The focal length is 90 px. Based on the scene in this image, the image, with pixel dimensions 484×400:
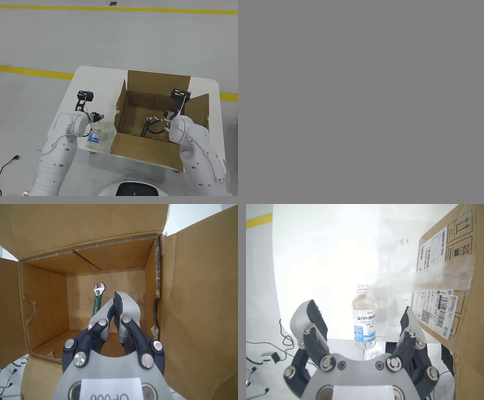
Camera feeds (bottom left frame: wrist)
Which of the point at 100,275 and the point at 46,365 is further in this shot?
the point at 100,275

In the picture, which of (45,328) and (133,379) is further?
(45,328)

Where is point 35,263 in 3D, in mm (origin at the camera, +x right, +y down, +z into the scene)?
(-197, -89, 210)

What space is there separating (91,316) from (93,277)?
5.78 inches

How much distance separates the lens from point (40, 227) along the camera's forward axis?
0.127 meters

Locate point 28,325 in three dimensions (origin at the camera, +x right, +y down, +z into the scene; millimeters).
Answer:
(-221, 68, 215)

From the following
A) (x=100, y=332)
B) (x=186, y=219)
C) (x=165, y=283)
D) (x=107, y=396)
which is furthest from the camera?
(x=186, y=219)

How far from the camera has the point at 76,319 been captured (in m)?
0.350

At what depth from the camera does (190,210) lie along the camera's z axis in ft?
0.771

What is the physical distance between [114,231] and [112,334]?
0.293 m

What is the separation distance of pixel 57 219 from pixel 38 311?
0.777 ft

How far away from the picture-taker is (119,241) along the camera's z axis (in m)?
0.141

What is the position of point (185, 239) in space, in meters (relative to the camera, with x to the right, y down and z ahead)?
(0.084, -0.071, 0.097)

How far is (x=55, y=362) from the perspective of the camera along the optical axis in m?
0.194

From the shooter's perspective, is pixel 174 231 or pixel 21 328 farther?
pixel 174 231

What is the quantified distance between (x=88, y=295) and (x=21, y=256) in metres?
0.203

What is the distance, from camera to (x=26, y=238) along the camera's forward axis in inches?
5.63

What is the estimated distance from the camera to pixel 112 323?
319mm

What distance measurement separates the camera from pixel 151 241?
137 millimetres

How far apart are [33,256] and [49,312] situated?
0.539 feet

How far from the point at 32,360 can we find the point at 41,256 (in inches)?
9.82

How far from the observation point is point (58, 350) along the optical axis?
0.231 metres

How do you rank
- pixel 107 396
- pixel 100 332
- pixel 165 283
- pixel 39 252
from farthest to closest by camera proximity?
pixel 39 252, pixel 165 283, pixel 100 332, pixel 107 396
